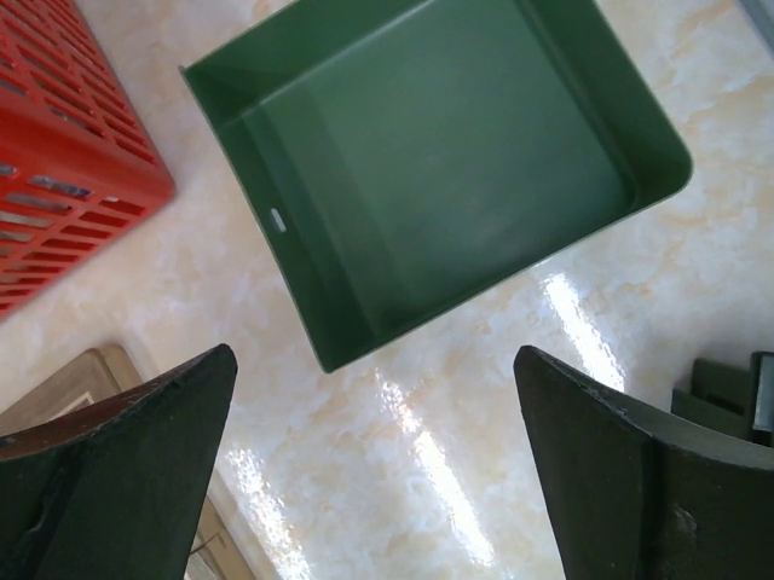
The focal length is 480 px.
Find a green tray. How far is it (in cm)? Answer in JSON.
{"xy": [435, 157], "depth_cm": 29.0}
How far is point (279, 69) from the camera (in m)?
0.288
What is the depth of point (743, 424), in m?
0.196
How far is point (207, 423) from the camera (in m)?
0.125
